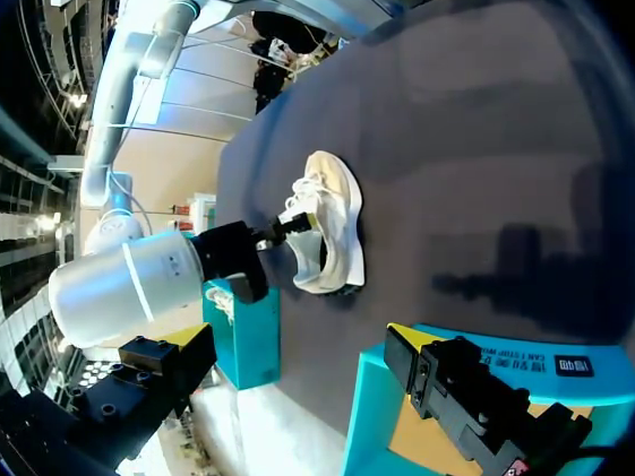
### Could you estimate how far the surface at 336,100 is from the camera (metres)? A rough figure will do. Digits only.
0.50

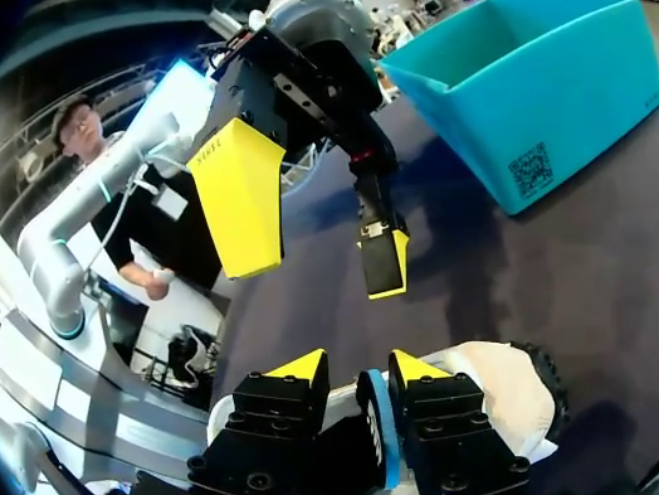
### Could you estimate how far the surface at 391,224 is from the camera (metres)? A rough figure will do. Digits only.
0.15

